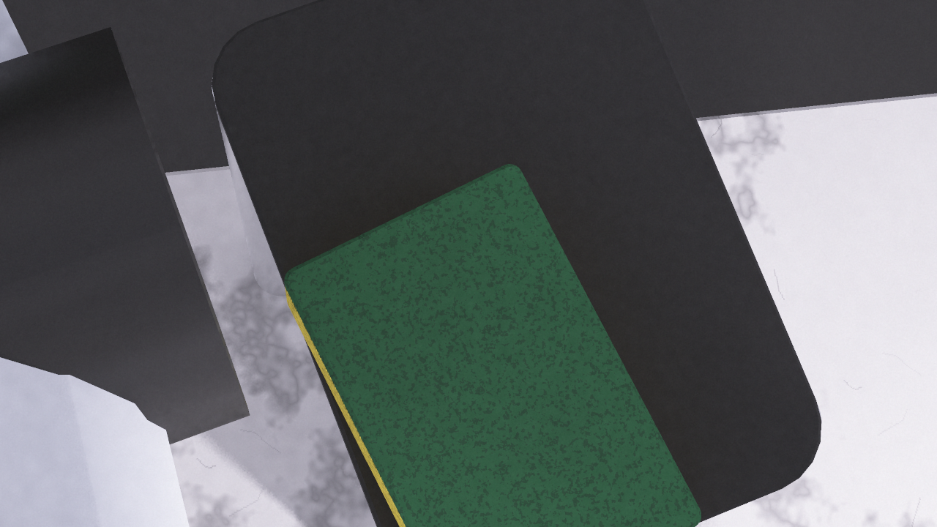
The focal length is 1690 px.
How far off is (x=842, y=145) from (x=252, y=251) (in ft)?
0.913

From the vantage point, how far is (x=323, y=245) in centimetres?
44.8

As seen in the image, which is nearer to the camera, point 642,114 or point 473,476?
point 473,476

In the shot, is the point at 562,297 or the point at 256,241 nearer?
the point at 562,297

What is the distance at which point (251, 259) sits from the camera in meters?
0.675

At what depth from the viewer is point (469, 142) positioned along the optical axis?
45.6cm

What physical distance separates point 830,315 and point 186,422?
1.520 ft

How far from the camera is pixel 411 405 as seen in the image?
409mm

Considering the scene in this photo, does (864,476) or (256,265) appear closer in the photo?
(256,265)

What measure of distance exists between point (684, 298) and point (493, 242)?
0.064 m

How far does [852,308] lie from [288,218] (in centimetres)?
36.8

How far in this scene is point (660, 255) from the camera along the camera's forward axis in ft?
1.493

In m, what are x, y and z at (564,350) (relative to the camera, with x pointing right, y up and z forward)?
(0.024, -0.021, 0.415)

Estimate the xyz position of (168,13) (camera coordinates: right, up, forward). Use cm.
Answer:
(-27.4, 22.8, 154.3)

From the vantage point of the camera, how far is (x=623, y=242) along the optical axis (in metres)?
0.455

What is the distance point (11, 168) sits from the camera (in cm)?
30.6

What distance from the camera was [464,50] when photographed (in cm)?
46.1
